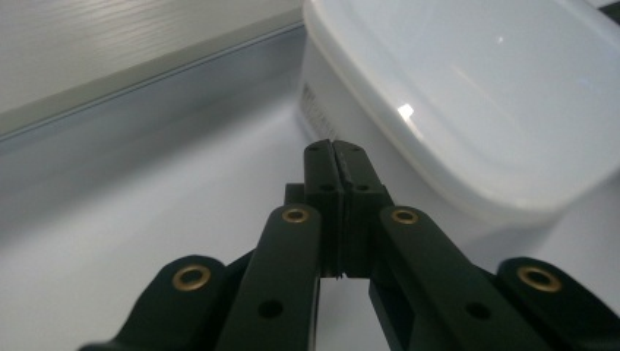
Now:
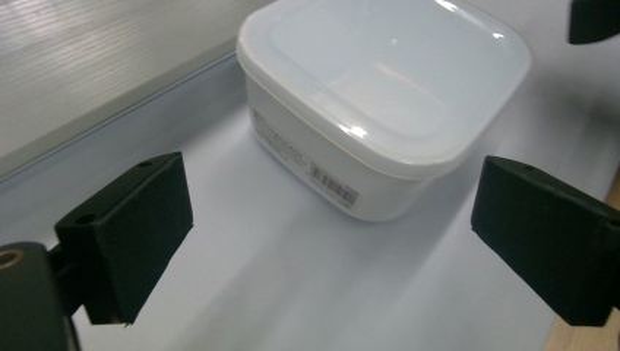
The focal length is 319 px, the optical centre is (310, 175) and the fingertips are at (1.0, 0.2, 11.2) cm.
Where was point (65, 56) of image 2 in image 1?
[97, 1]
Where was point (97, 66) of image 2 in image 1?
[132, 18]
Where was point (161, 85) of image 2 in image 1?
[202, 54]
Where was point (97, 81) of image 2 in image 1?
[130, 36]
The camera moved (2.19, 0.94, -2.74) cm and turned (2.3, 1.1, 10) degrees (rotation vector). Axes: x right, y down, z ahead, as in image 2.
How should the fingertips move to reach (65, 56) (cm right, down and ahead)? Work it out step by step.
Match in image 1: (97, 1)
Lens distortion: small
Without the rotation = (97, 1) rotated by (-2.3, -1.1, -10) degrees = (66, 55)
Shift in x = 66 - 65 = 1 px, too small to triangulate
Depth by eye ≈ 18.6 cm
Right of the camera ≈ -14.5 cm
Down from the camera ≈ -7.1 cm
Offset = (right, down, depth) - fingertips = (-14.5, -7.1, 18.6) - (1.0, 0.2, 11.2) = (-15.5, -7.3, 7.4) cm
Would closing now pinch that exact spot? no
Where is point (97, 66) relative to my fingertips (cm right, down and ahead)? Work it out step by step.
Match in image 1: (132, 18)
Lens distortion: small
Without the rotation = (132, 18) rotated by (-2.3, -1.1, -10) degrees = (104, 65)
Shift in x = 104 - 97 = 7 px, too small to triangulate
Depth by eye ≈ 18.5 cm
Right of the camera ≈ -12.5 cm
Down from the camera ≈ -6.4 cm
Offset = (right, down, depth) - fingertips = (-12.5, -6.4, 18.5) - (1.0, 0.2, 11.2) = (-13.5, -6.6, 7.3) cm
Would closing now pinch that exact spot? no
